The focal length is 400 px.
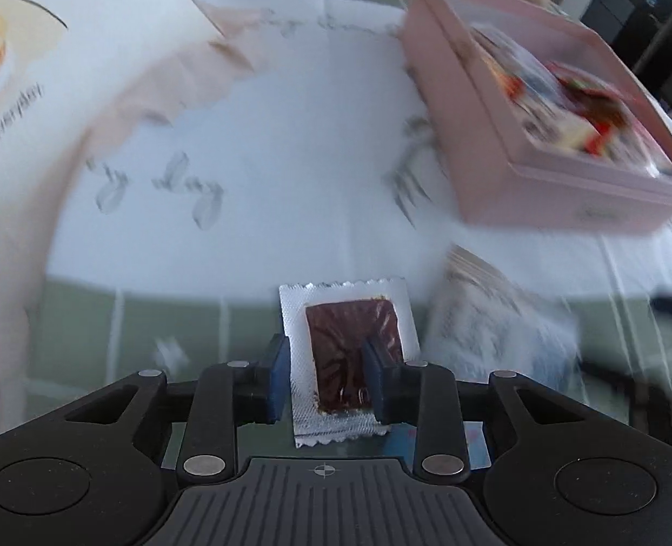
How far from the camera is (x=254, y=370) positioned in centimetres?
10.1

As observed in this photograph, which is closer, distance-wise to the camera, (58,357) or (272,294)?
(58,357)

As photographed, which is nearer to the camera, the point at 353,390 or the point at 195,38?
the point at 353,390

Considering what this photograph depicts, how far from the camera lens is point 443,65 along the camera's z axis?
23.3cm

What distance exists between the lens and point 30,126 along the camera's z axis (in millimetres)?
143

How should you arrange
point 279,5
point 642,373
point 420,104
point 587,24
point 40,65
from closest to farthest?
point 40,65
point 642,373
point 420,104
point 279,5
point 587,24

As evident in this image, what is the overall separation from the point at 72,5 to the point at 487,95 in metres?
0.23

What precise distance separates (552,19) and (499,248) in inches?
9.58

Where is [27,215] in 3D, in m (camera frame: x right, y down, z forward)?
(-0.149, -0.026, 0.152)

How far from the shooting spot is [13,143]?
0.14 metres

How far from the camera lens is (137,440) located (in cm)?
6.5

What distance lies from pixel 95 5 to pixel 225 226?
148mm

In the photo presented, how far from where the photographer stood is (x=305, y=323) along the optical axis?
0.17 meters

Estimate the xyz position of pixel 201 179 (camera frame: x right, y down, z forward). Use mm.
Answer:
(-71, -49, 201)

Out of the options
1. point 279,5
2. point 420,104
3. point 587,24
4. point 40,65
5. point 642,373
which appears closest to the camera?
point 40,65

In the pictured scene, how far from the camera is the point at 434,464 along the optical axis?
0.206 ft

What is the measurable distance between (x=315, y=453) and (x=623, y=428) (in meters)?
0.12

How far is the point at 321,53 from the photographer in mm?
270

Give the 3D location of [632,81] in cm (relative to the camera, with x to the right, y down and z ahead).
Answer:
(26.8, -16.5, 25.8)

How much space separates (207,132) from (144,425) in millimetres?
187

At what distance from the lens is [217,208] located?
195 millimetres

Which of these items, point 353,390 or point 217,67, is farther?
point 217,67

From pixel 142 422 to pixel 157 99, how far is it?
0.664ft
